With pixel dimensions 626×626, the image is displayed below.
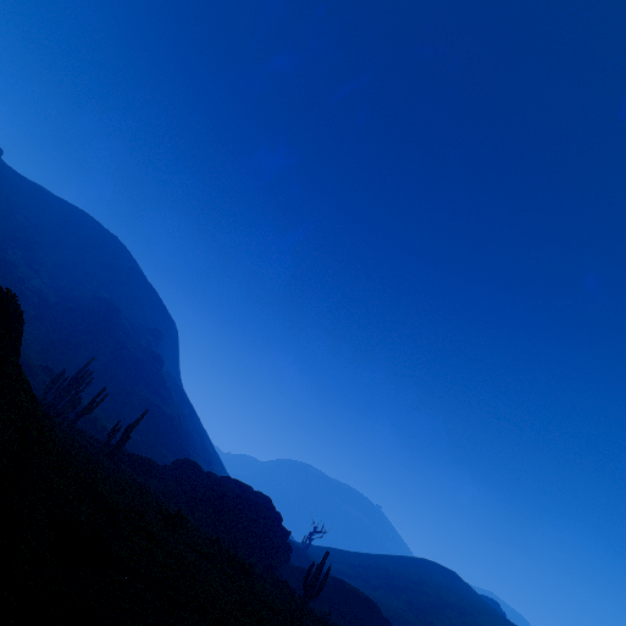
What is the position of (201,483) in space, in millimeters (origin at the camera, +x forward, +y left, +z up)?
(36490, 10189, -15477)

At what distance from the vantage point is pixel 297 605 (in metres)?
21.4

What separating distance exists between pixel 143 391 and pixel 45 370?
82.8 feet

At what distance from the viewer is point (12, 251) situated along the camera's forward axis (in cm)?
7411

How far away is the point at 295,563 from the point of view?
66.6 meters

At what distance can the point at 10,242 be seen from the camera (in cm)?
7568

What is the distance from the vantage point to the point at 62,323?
228 feet

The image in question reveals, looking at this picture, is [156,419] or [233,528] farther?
[156,419]

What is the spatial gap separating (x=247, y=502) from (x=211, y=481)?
385 centimetres

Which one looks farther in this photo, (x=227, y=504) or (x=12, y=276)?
(x=12, y=276)

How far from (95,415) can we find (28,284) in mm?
36304

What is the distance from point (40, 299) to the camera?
70084 mm

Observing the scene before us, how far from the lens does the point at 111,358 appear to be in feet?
235

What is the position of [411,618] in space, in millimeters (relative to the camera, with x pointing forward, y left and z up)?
(64810, -15119, -46871)

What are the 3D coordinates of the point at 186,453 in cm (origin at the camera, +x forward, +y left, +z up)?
(7174, 2304, -2516)

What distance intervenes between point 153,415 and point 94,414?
19158mm

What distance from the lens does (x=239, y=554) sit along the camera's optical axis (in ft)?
93.9

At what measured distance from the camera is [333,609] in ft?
129

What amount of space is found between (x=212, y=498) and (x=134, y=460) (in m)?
7.38

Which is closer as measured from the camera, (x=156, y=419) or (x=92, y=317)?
(x=156, y=419)

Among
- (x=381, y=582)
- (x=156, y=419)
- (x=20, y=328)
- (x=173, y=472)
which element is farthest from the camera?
(x=381, y=582)

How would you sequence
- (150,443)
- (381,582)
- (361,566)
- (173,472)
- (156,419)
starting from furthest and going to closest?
1. (361,566)
2. (381,582)
3. (156,419)
4. (150,443)
5. (173,472)

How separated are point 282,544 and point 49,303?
6328cm
